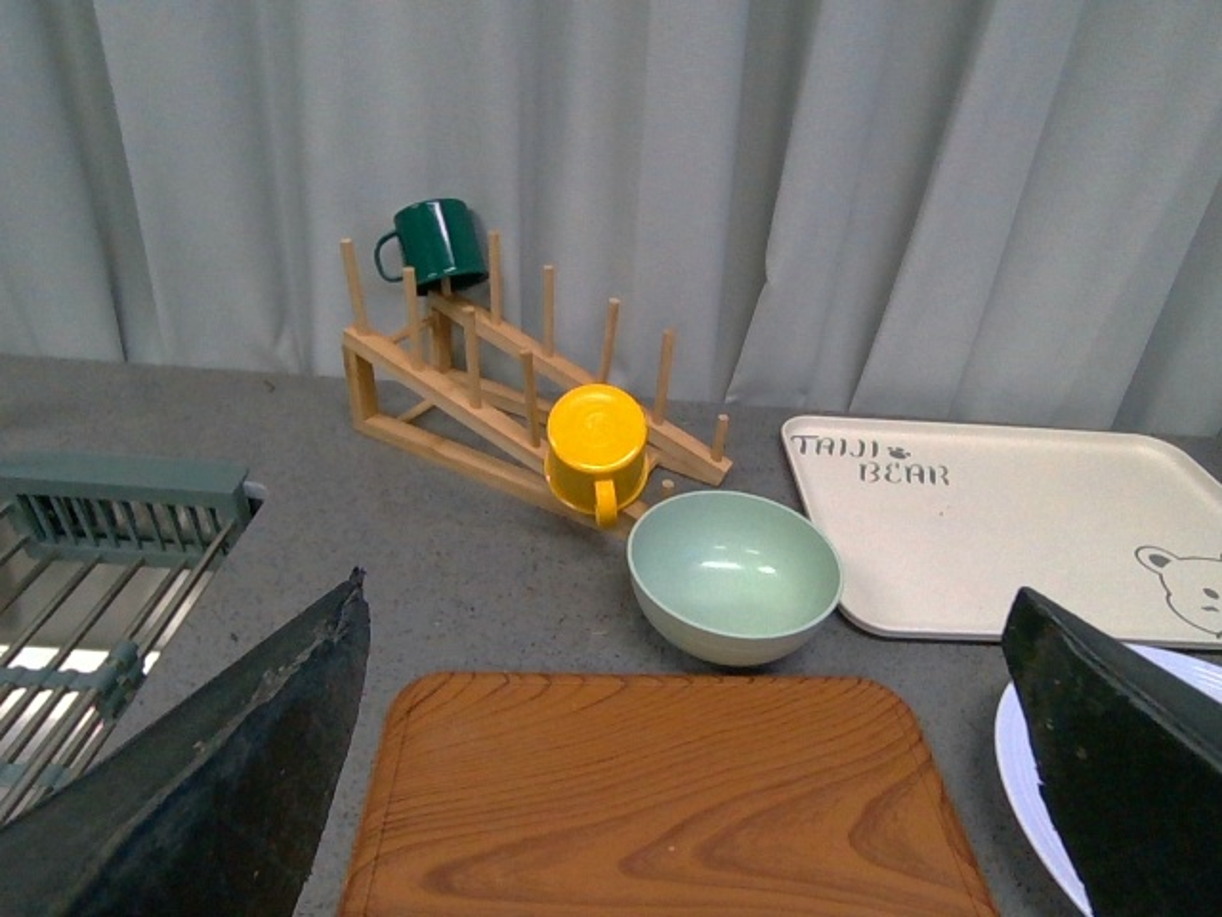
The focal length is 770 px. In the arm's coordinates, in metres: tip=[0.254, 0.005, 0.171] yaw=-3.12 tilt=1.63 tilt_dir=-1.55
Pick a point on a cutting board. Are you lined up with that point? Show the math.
Cutting board: pixel (531, 793)
Spot straight below the gripper: below the image
Offset right in the image ≈ -0.043 m
Offset up in the image ≈ 0.190 m
Image right, in the arm's axes = (cos(yaw), sin(yaw)) = (cos(-3.12), sin(-3.12)) = (-1.000, -0.022)
Image up, in the arm's axes = (-sin(yaw), cos(yaw)) = (0.022, -1.000)
Move = offset right × image right + offset up × image up = -0.043 × (-1.000, -0.022) + 0.190 × (0.022, -1.000) = (0.047, -0.189) m
Goal = tip + move = (0.254, 0.005) + (0.047, -0.189) = (0.301, -0.184) m
Distance to move = √(0.047² + (-0.189)²) = 0.195 m
Lined up (within 0.02 m)? 0.195 ≥ 0.02, so no
